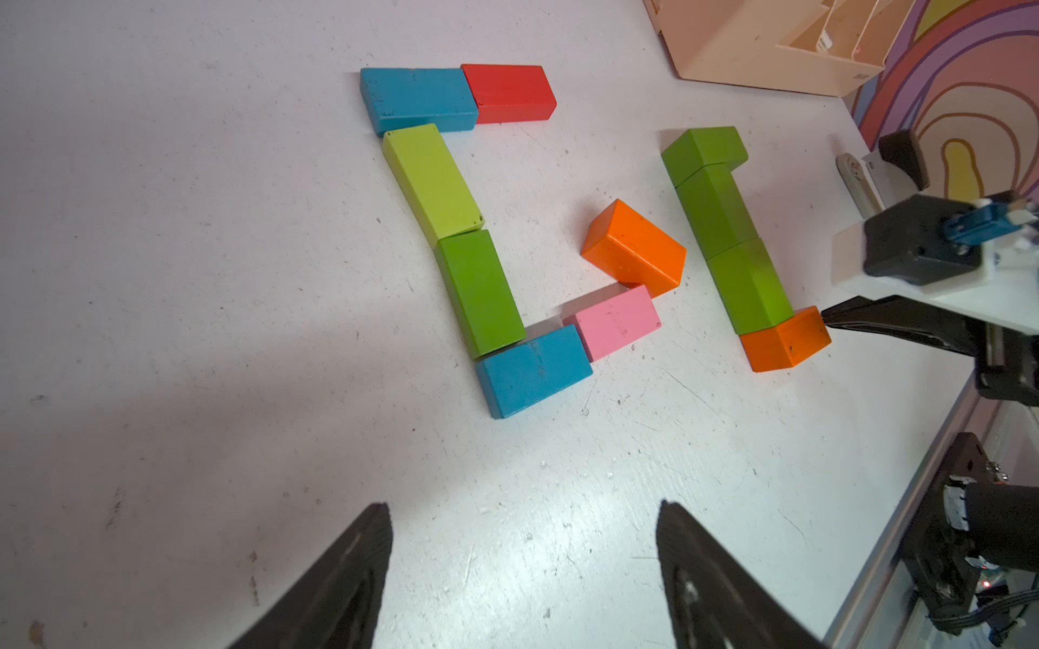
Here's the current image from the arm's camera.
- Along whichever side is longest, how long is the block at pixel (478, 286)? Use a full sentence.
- Taking its longest dimension, the block at pixel (478, 286) measures about 0.061 m.
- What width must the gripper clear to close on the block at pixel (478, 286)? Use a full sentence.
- Side to side, the width of the block at pixel (478, 286) is about 0.031 m.
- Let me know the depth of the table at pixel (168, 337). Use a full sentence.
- The z-distance from the camera to the table at pixel (168, 337) is 0.145 m.
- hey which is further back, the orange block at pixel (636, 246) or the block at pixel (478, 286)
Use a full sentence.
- Comparing the block at pixel (478, 286) and the orange block at pixel (636, 246), the more distant object is the orange block.
